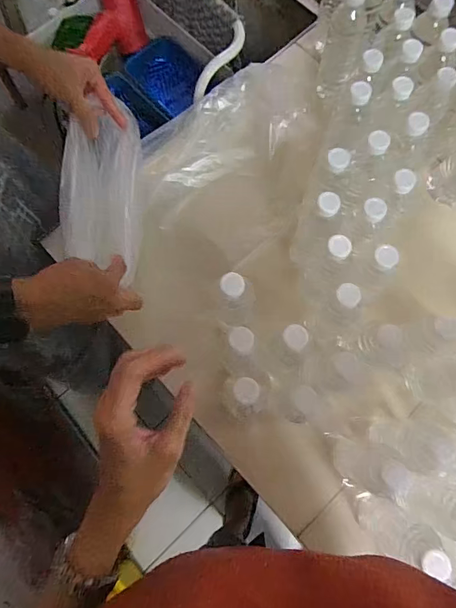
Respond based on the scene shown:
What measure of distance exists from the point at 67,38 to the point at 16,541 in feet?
3.08

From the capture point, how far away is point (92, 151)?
2.000 feet

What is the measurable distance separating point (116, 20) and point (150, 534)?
4.620 feet

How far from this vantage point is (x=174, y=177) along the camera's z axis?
25.70 inches

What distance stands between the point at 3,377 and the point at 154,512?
0.70 m

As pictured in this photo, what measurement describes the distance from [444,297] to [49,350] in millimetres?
739

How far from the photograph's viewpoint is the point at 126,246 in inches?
21.47

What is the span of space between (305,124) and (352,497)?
1.940 feet

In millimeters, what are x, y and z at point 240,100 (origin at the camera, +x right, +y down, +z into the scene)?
(22, -346, 671)

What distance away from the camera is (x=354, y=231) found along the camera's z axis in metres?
0.50

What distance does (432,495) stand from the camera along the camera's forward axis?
18.91 inches

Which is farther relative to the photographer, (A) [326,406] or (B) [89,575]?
(A) [326,406]

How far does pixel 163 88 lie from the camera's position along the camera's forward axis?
855 millimetres

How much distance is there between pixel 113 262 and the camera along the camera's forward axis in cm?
52.5

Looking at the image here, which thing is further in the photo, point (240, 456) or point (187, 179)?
point (187, 179)

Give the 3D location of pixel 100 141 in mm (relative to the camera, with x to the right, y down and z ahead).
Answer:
(-197, -253, 620)

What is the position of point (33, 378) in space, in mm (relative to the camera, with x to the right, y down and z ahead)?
(-469, 180, 962)

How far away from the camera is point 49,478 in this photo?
82.1 centimetres

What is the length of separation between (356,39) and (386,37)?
2.19 inches

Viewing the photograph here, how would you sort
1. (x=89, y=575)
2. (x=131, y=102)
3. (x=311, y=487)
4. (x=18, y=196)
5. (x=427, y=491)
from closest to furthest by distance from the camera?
(x=89, y=575) < (x=427, y=491) < (x=311, y=487) < (x=18, y=196) < (x=131, y=102)

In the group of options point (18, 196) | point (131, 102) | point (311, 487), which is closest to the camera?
point (311, 487)

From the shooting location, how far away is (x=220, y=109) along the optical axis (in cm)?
67.4

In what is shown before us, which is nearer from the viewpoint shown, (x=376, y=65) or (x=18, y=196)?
(x=376, y=65)
